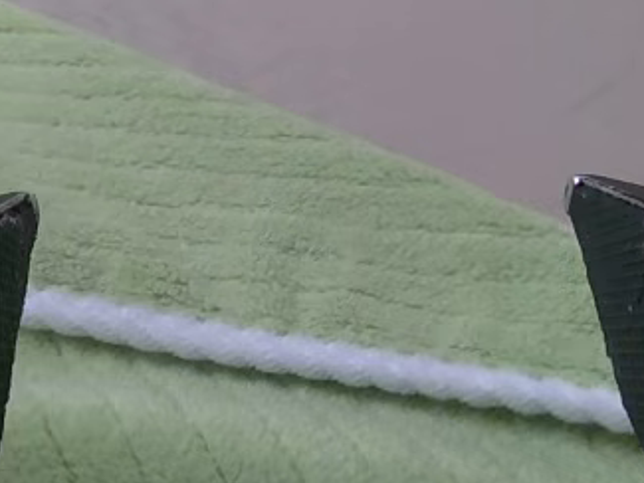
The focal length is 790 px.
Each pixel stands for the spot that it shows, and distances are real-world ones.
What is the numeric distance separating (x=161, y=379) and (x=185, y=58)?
5.05 inches

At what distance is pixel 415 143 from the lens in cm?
24.0

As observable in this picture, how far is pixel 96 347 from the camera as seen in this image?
18.2cm

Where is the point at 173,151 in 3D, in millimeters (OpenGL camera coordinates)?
(-45, 27, -230)

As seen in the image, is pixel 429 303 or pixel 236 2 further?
pixel 236 2

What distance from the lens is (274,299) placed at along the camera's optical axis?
19.3 centimetres

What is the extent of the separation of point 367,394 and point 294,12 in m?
0.160

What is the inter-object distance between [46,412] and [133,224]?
5.8 cm

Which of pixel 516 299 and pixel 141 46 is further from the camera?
pixel 141 46

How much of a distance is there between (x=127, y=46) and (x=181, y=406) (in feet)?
0.476

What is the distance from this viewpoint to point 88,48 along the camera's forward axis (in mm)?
262

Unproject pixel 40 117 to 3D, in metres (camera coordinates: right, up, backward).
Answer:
(-0.089, 0.039, -0.237)

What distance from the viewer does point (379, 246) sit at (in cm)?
20.8

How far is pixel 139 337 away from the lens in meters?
0.181

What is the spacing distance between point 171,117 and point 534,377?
13.0 cm

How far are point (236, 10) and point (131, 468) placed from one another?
7.03 inches

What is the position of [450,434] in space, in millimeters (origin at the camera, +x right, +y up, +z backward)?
(26, -40, -172)

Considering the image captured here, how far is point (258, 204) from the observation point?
0.711 feet

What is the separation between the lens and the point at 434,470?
0.167 meters

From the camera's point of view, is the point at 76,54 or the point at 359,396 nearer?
the point at 359,396

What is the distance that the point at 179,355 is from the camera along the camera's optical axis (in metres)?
0.181
